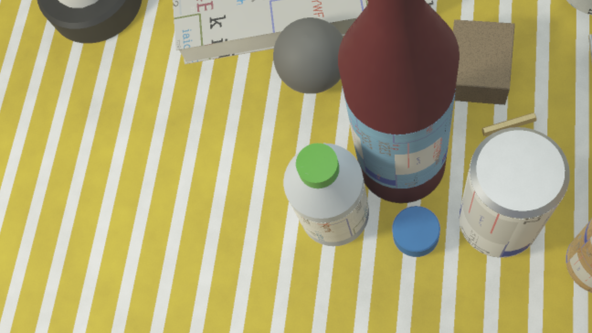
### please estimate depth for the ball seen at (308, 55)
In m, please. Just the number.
0.589

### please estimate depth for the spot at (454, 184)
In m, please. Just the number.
0.595

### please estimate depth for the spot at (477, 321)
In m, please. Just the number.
0.552

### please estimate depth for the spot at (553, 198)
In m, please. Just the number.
0.455

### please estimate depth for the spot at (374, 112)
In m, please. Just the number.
0.434

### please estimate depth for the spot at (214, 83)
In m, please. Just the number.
0.666

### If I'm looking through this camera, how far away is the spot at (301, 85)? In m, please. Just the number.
0.606

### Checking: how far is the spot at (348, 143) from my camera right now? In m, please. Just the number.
0.624

